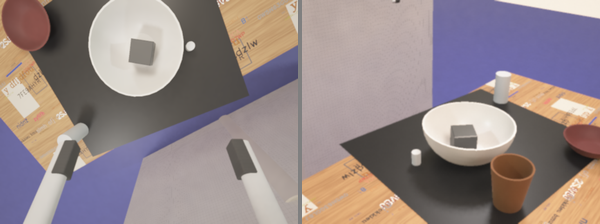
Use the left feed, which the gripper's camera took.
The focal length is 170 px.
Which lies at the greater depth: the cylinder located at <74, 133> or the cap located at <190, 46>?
The cylinder is deeper.
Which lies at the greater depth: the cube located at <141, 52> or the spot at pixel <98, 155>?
The spot at pixel <98, 155> is deeper.
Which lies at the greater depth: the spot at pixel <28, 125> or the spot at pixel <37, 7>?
The spot at pixel <28, 125> is deeper.
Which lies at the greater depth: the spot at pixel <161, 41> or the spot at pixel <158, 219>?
The spot at pixel <158, 219> is deeper.
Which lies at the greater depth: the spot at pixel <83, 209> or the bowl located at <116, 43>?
The spot at pixel <83, 209> is deeper.
